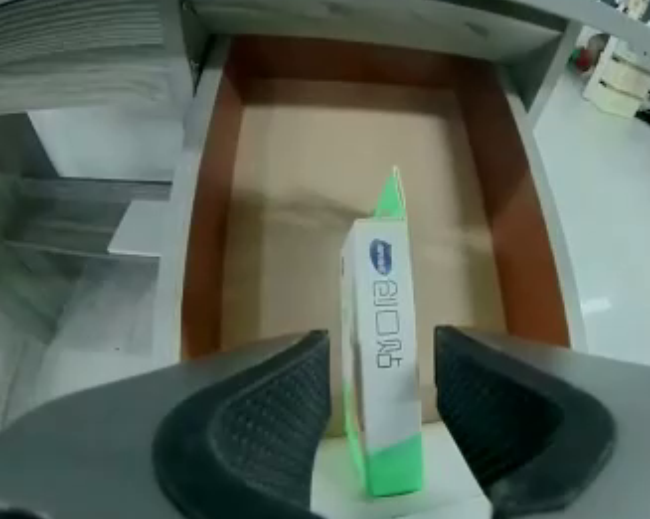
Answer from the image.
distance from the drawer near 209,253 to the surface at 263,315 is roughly 5 centimetres
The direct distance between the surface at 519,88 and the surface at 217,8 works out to 20 centimetres.
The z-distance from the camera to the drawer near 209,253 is 16 centimetres.
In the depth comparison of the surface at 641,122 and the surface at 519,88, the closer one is the surface at 519,88.
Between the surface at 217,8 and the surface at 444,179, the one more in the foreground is the surface at 217,8.
